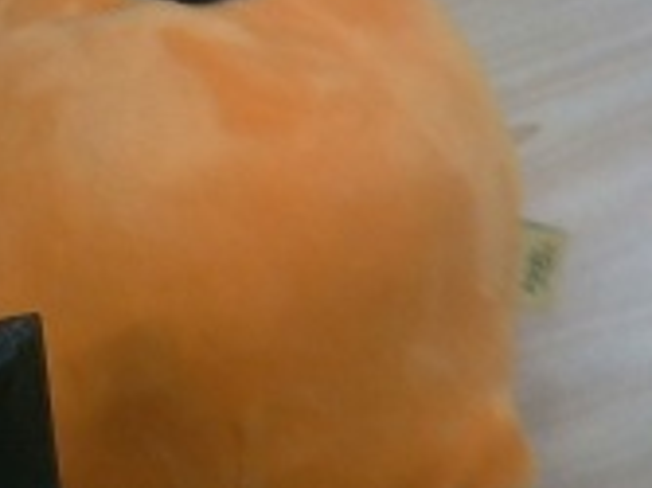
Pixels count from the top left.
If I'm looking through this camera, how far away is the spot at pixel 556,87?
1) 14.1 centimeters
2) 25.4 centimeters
2) 25.4 centimeters
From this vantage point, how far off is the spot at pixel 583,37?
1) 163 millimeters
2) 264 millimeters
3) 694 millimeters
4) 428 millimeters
2) 264 millimeters
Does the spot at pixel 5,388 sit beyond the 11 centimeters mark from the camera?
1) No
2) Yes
1) No
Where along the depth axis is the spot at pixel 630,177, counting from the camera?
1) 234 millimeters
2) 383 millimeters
1) 234 millimeters
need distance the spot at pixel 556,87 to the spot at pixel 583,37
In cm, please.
2.2 centimeters
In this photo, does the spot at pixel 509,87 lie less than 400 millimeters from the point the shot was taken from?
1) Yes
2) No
1) Yes
